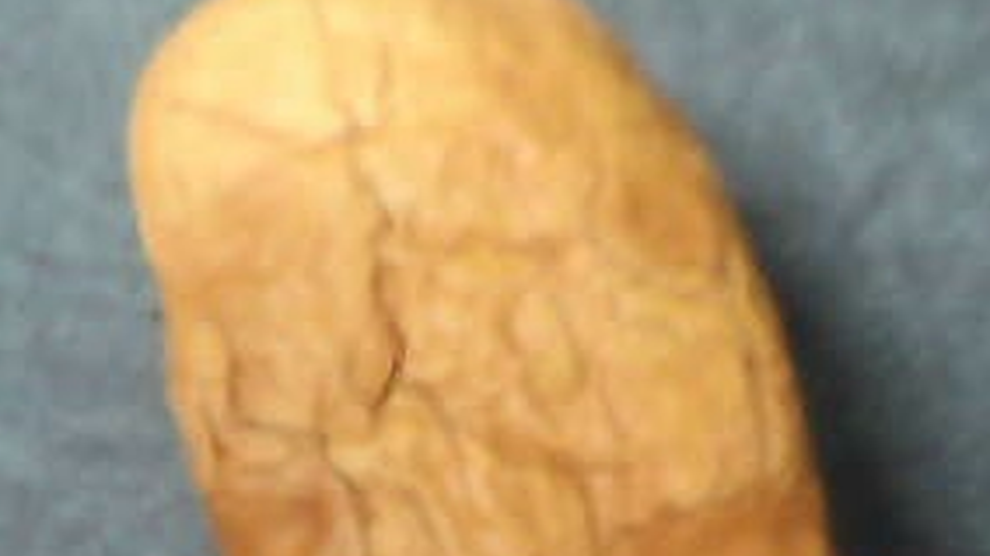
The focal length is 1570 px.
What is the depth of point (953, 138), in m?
0.176
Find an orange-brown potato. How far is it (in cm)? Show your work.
Location: (484, 410)
Endpoints: (212, 522), (780, 335)
Apparent size = √((780 − 212)² + (522 − 335)²) = 598 px
Physical size ≈ 4.7 cm
Distance from the camera = focal length × physical size / apparent size = 1570 × 4.7 / 598 = 12.3 cm
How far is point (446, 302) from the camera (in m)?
0.125
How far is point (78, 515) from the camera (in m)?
0.168
